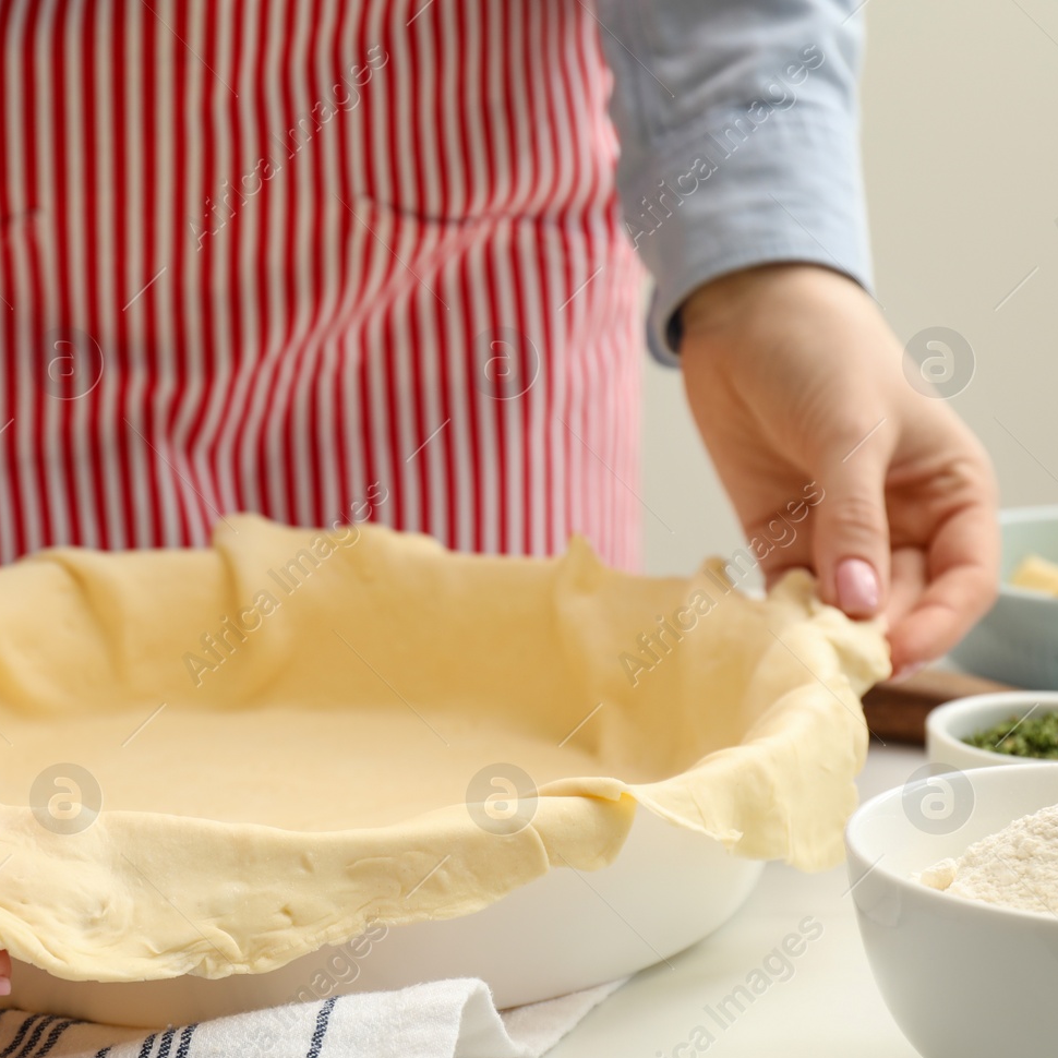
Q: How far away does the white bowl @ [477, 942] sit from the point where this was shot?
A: approximately 51.9 cm
